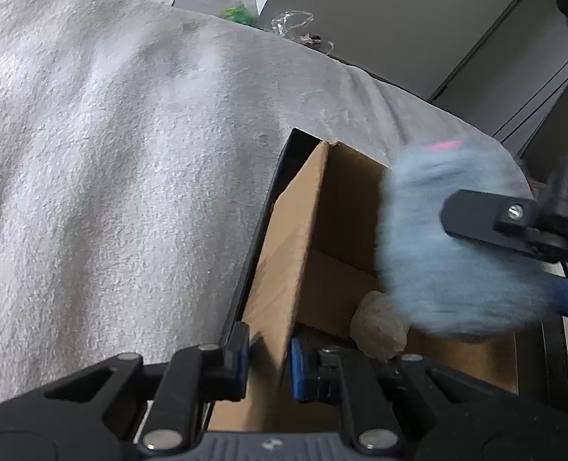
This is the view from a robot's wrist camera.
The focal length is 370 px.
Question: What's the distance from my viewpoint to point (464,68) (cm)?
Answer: 139.8 cm

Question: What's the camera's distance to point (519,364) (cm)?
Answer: 32.2 cm

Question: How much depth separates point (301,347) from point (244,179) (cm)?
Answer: 18.9 cm

